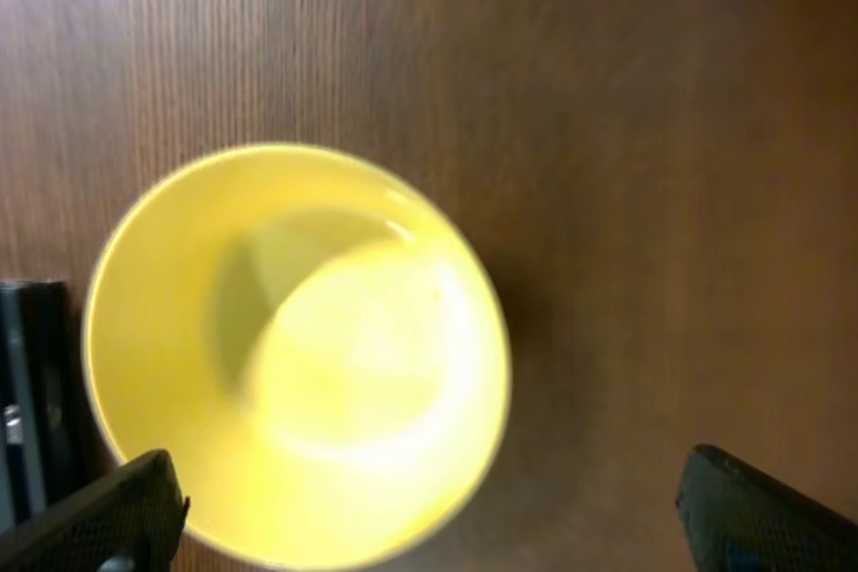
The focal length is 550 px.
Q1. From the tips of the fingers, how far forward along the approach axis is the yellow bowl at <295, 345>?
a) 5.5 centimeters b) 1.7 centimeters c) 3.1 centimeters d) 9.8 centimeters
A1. d

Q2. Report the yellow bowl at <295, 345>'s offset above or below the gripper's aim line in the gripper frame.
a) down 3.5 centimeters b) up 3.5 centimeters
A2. a

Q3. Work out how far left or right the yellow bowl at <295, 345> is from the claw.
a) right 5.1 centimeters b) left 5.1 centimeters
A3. b

